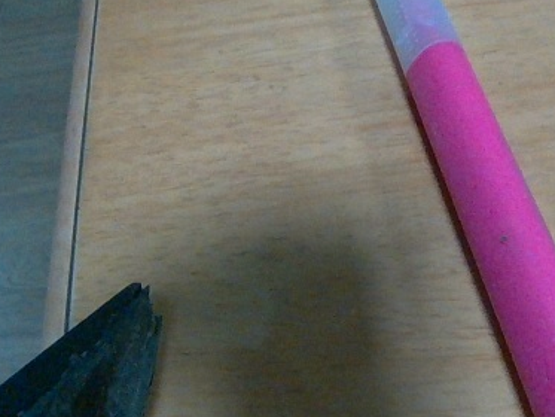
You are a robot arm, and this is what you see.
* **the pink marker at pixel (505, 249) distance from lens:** 10.5 cm
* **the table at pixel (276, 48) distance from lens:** 15.2 cm
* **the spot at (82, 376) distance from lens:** 8.1 cm
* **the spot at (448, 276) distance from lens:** 11.6 cm
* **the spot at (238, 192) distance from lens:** 13.1 cm
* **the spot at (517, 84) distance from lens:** 13.7 cm
